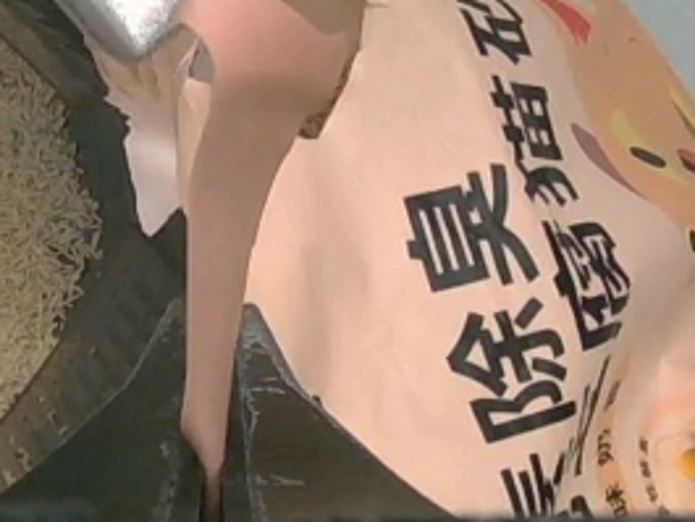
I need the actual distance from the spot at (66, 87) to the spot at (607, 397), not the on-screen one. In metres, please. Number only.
0.238

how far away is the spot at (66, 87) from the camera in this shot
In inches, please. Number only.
14.7

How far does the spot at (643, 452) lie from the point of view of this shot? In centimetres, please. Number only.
24.6

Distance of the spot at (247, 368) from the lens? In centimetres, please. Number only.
11.3

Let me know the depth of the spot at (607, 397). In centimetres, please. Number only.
22.3

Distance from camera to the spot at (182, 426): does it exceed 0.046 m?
Yes.

